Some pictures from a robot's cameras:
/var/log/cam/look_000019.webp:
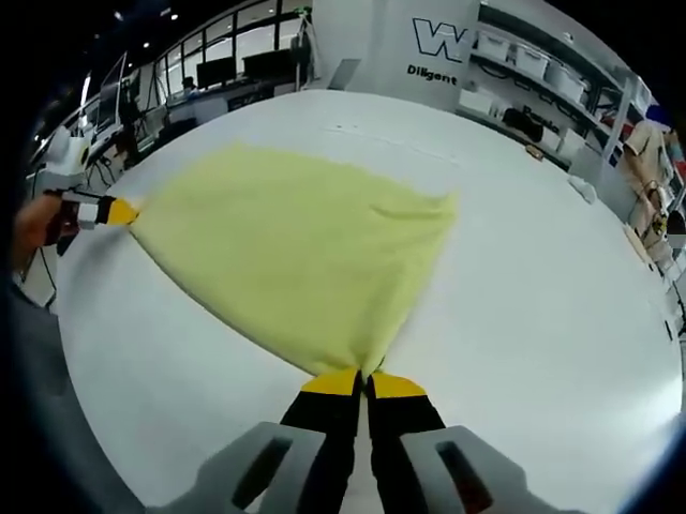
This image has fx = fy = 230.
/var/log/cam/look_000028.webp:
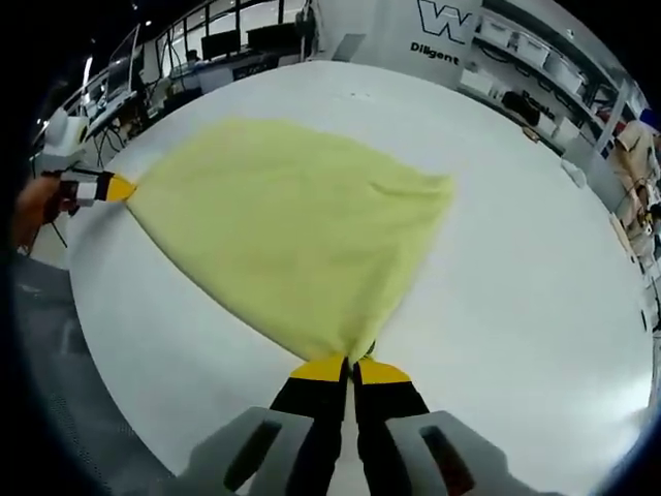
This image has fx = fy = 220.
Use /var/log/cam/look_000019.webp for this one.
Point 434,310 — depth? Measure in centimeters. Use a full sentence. Point 434,310 has a depth from the camera of 15.4cm.
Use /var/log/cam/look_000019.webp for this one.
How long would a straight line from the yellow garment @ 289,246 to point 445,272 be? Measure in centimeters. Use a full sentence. The straight-line distance between the yellow garment @ 289,246 and point 445,272 is 12.6cm.
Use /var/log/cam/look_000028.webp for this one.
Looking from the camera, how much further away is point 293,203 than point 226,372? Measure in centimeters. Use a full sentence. Along the viewing axis, point 293,203 lies beyond point 226,372 by 6.9cm.
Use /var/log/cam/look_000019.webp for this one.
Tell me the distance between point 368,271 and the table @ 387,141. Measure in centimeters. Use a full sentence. distance from point 368,271 to the table @ 387,141 is roughly 30.3cm
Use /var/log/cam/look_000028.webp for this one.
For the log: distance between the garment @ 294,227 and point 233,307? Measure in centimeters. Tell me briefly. Straight-line distance, the garment @ 294,227 to point 233,307: 7.3cm.
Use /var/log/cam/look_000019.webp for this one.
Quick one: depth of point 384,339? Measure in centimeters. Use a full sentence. Point 384,339 is at a depth of 12.8cm.
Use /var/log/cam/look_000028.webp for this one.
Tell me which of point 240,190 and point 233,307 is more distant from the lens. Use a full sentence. From the camera's viewpoint, the farther of point 240,190 and point 233,307 is point 240,190.
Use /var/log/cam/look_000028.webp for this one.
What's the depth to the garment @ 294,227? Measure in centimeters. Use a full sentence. In camera coordinates, the garment @ 294,227 has a depth of 16.1cm.
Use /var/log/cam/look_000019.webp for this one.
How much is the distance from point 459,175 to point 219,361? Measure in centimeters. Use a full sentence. As the crow flies, point 459,175 to point 219,361 is 36.8cm.
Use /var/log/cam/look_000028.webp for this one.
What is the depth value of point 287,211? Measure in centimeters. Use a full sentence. Point 287,211 has a depth from the camera of 17.1cm.
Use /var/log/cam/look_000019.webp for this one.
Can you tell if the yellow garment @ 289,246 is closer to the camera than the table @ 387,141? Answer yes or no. yes
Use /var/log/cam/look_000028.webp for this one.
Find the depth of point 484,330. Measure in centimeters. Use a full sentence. Point 484,330 sits 13.2cm from the camera.
